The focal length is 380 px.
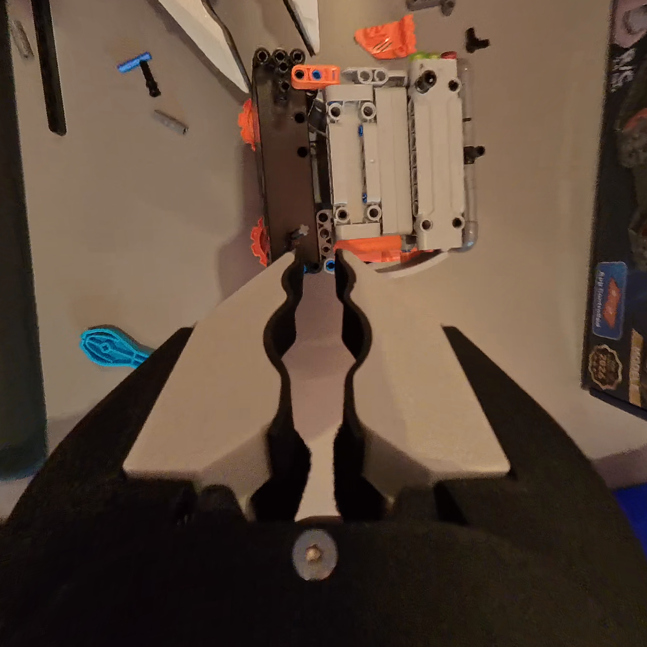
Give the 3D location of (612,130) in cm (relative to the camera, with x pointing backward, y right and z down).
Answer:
(-26.2, 20.5, -13.8)

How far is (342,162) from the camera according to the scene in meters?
0.179

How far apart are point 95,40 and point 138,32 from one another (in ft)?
0.100

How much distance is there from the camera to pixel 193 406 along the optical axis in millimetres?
75

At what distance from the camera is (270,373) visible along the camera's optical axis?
8.2cm

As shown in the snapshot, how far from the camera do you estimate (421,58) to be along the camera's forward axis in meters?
0.168

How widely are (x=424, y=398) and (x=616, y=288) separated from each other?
0.261 meters

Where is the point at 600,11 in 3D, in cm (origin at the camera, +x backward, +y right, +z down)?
(-25.8, 19.9, -22.6)

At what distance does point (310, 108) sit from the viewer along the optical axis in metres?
0.178

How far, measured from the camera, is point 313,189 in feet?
0.616

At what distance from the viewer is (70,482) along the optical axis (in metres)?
0.063

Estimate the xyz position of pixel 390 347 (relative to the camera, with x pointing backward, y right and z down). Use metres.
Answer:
(-0.090, 0.015, 0.005)

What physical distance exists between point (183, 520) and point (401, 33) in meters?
0.310

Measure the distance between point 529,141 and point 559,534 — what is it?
293mm

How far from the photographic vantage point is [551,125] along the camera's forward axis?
27.0 cm

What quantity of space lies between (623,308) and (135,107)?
0.364 m

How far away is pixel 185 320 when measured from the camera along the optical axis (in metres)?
0.283
